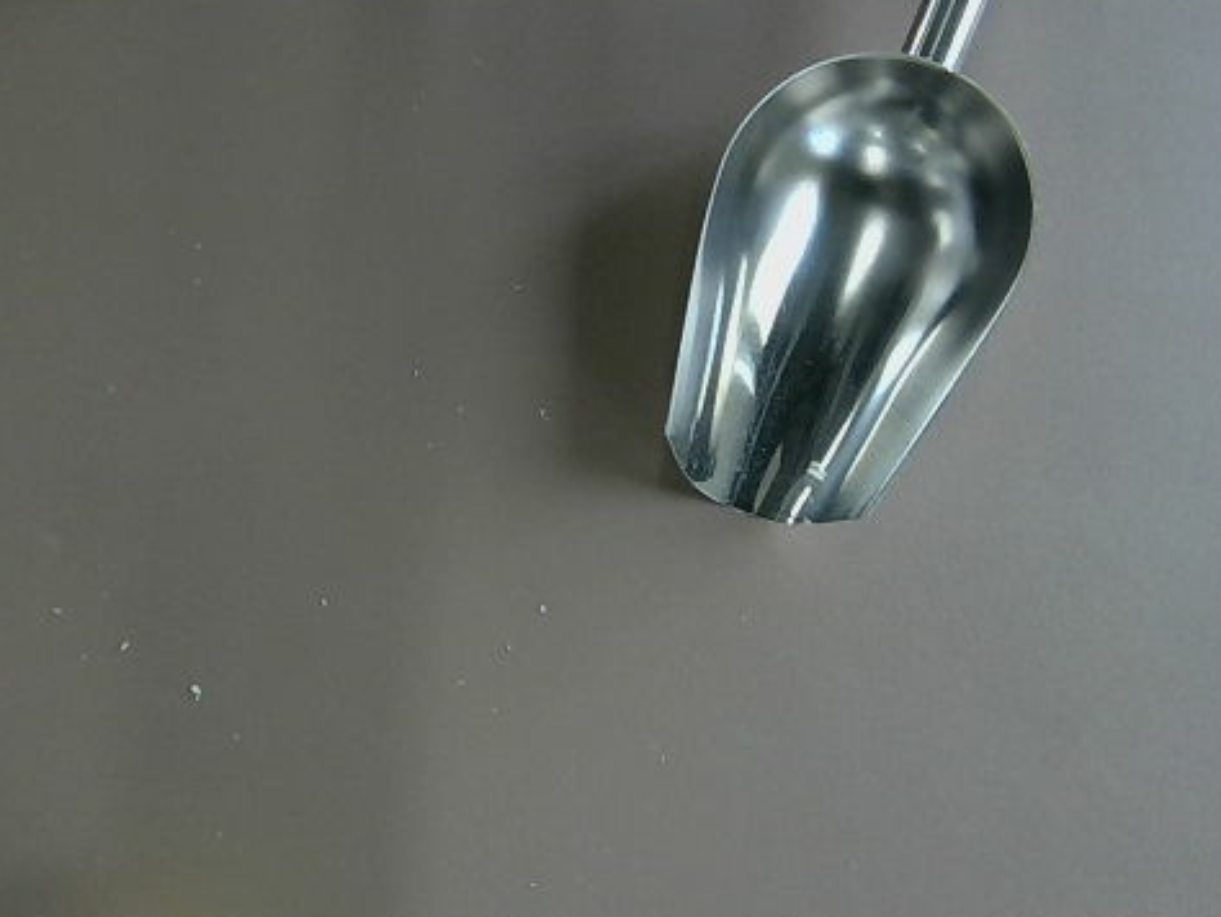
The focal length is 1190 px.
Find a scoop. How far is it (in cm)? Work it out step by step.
Pixel: (869, 212)
Edges: (754, 112), (1030, 175)
Apparent size = √((1030 - 754)² + (175 - 112)²) = 283 px
Physical size ≈ 8.6 cm
Depth = focal length · physical size / apparent size = 1190 · 8.6 / 283 = 36.2 cm
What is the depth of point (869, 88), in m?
0.371
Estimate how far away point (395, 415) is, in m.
0.393
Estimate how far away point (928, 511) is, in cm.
39.8
